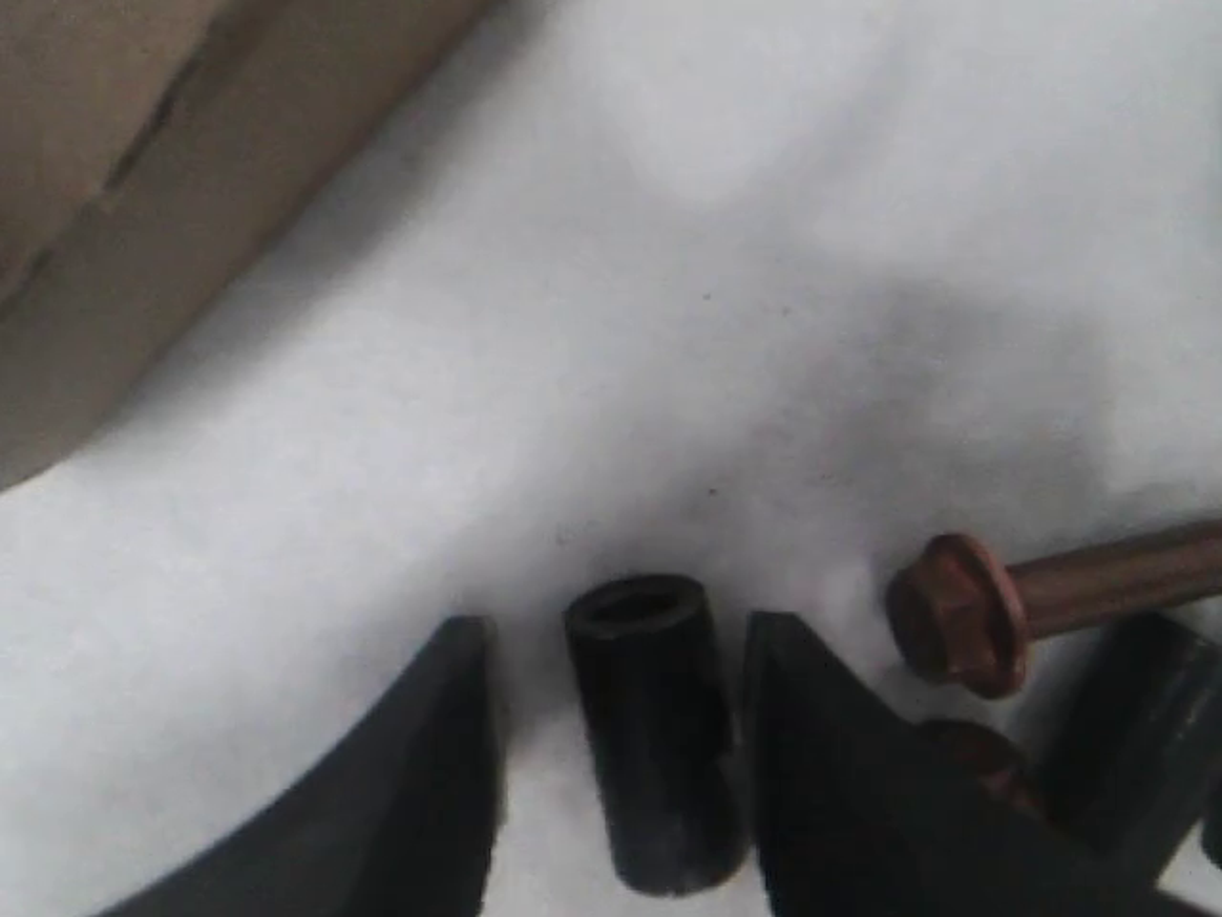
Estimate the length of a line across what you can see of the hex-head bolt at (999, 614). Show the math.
Actual size ≈ 3.7 cm
Edge pixels: (891, 621), (1181, 604)
Size in pixels = √((1181 − 891)² + (621 − 604)²) = 290 px
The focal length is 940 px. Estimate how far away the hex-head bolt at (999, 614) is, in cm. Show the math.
Distance = focal length × actual size ÷ size in pixels = 940 × 3.7 ÷ 290 = 12.0 cm
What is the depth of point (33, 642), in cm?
11.4
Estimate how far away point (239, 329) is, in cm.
11.1
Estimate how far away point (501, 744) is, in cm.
11.6
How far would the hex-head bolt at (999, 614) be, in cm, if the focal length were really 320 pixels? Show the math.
Distance = focal length × actual size ÷ size in pixels = 320 × 3.7 ÷ 290 = 4.1 cm
